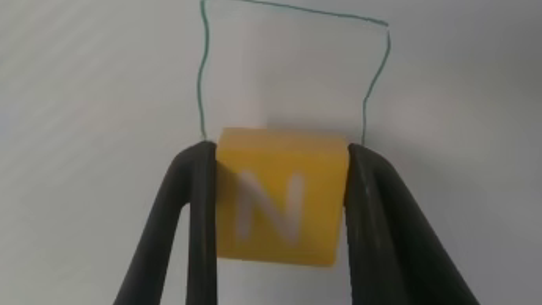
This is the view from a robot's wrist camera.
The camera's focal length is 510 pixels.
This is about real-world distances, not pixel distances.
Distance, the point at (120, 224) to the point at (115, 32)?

Approximately 5.9 cm

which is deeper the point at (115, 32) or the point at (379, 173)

The point at (115, 32)

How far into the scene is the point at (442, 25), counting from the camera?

Approximately 13.9 cm

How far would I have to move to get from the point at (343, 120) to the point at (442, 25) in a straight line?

Approximately 3.5 cm

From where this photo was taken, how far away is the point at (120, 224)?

Approximately 15.9 cm

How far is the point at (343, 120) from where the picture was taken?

Approximately 14.8 cm

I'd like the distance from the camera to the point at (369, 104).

Approximately 14.6 cm

